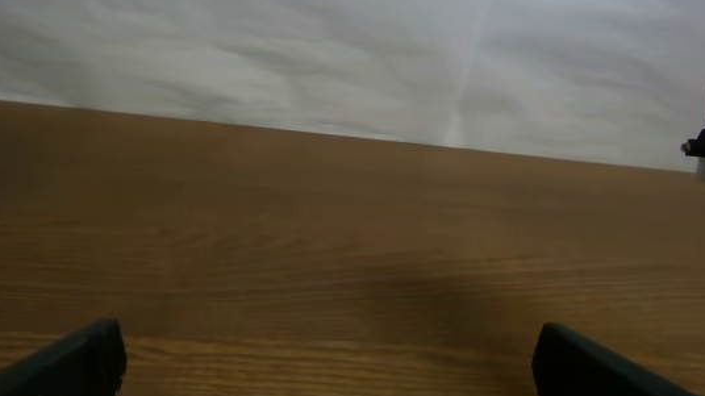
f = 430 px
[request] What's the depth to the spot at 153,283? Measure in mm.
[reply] 332
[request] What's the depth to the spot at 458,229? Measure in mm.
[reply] 480
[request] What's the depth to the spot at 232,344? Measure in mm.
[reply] 299
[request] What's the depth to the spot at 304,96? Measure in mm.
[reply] 619
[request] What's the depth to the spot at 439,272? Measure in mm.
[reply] 409
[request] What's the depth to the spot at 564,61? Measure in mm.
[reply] 636
